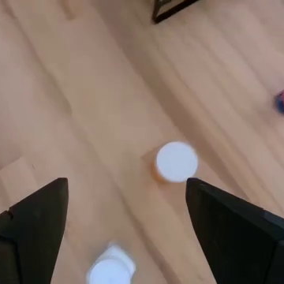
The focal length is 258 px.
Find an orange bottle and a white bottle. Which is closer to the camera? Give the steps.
Orange bottle: pixel (175, 161), depth ≈ 28.4 cm
White bottle: pixel (109, 270), depth ≈ 24.5 cm
Depths: 24.5 < 28.4
Closer to the camera: white bottle
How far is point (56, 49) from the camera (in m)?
0.398
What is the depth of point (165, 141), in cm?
35.8
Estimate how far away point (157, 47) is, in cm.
39.1
